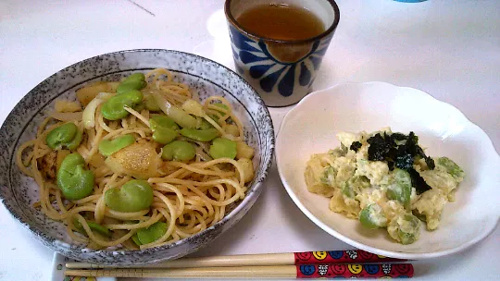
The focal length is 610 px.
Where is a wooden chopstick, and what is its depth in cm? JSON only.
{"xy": [257, 261], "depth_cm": 40.0}
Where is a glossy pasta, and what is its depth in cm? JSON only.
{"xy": [137, 163], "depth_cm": 41.5}
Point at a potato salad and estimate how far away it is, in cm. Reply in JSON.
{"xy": [384, 181], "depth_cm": 40.9}
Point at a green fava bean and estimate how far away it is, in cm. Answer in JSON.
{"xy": [130, 197], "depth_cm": 40.0}
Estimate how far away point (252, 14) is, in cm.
51.3
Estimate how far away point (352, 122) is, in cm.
49.2
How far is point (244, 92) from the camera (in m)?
0.463
